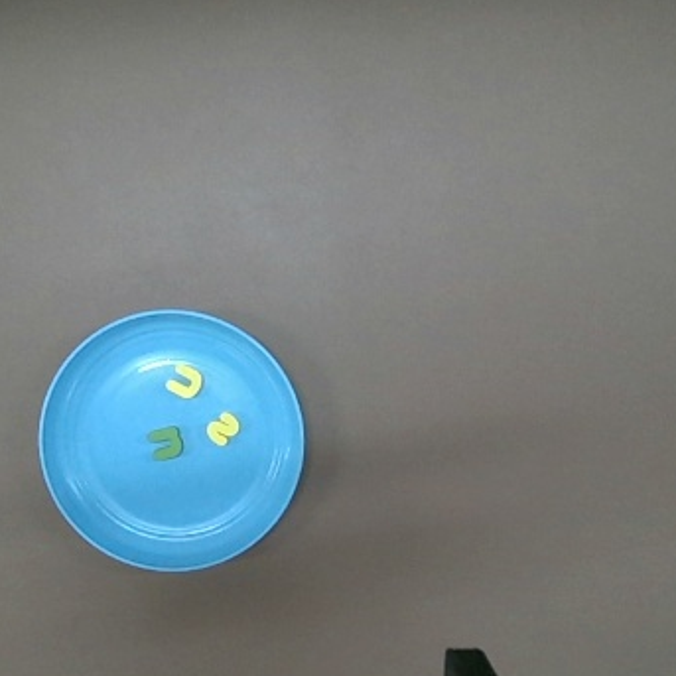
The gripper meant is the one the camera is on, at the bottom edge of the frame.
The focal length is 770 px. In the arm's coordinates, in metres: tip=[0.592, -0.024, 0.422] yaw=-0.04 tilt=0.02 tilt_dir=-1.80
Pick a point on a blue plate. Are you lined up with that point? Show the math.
Blue plate: pixel (170, 416)
Spot straight below the gripper: (259, 396)
Gap right in the picture ≈ -0.069 m
Gap up in the picture ≈ -0.015 m
Picture right, in the arm's axes = (cos(yaw), sin(yaw)) = (cos(-0.04), sin(-0.04)) = (0.999, -0.040)
Picture up, in the arm's axes = (-sin(yaw), cos(yaw)) = (0.040, 0.999)
Move = gap right · picture right + gap up · picture up = -0.069 · (0.999, -0.040) + (-0.015) · (0.040, 0.999) = (-0.070, -0.012) m
Goal = tip + move = (0.592, -0.024) + (-0.070, -0.012) = (0.522, -0.036) m
Length of the move = √((-0.070)² + (-0.012)²) = 0.071 m
Lined up (within 0.02 m)? 0.071 ≥ 0.02, so no
